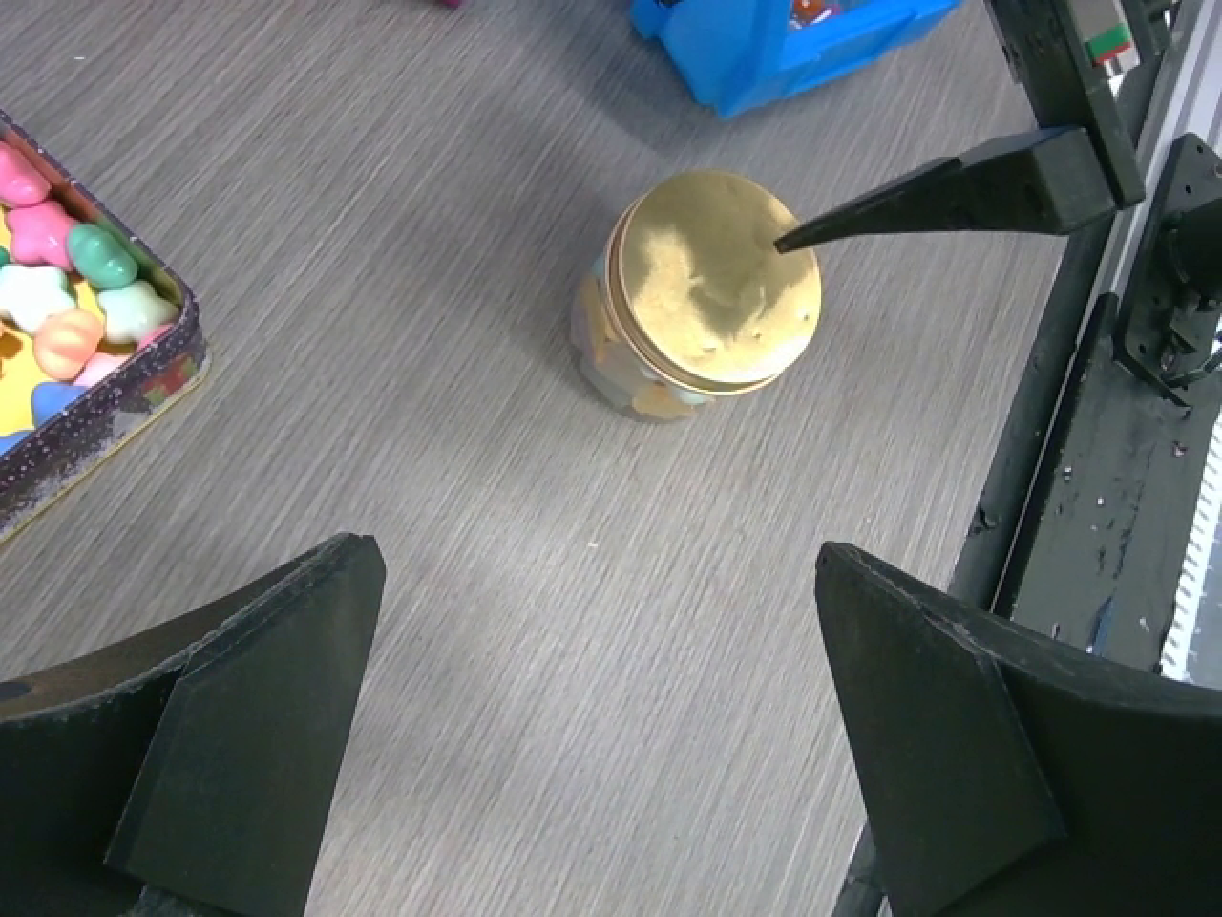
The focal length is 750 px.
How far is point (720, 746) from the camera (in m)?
0.32
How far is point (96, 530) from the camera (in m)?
0.25
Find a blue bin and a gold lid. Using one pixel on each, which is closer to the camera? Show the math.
Blue bin: pixel (739, 56), depth ≈ 32.6 cm
Gold lid: pixel (722, 306), depth ≈ 27.4 cm
Comparison: 27.4 < 32.6
Closer: gold lid
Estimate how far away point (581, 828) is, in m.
0.29
